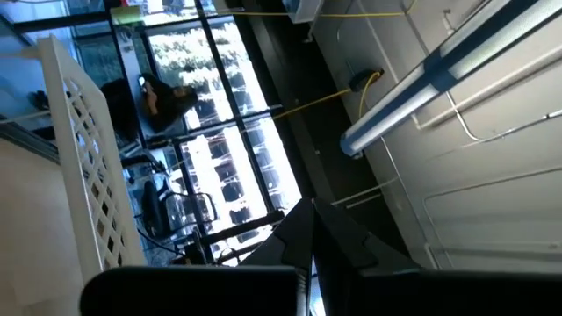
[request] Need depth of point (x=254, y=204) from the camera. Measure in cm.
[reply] Approximately 362 centimetres.
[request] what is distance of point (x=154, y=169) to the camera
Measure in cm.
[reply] Point (x=154, y=169) sits about 230 centimetres away.
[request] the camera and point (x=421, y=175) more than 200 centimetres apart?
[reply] Yes
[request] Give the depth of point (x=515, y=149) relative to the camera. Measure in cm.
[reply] 203 centimetres, roughly.
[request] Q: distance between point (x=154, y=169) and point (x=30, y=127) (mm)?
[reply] Somewhere around 1944 millimetres.
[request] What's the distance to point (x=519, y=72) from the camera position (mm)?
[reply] Around 1853 millimetres.
